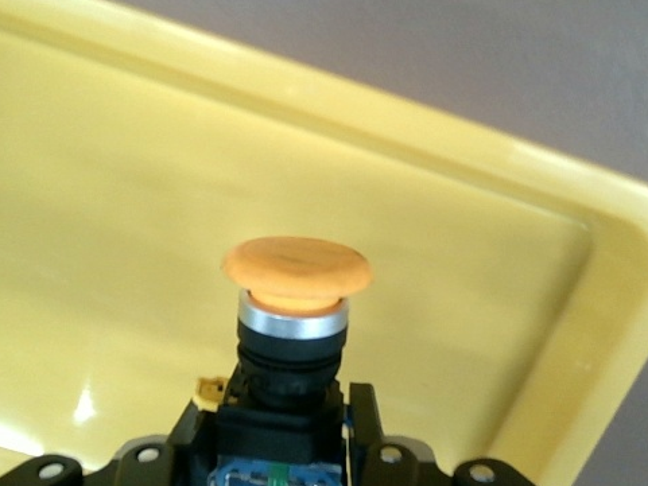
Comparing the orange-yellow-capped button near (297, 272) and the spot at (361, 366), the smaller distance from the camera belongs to the orange-yellow-capped button near (297, 272).
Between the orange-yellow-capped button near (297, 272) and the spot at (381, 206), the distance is 9.5 centimetres.
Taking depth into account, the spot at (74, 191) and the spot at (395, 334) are 15.3 centimetres apart.
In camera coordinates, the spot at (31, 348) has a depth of 24.3 centimetres.
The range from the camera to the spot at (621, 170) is 21.3 centimetres.
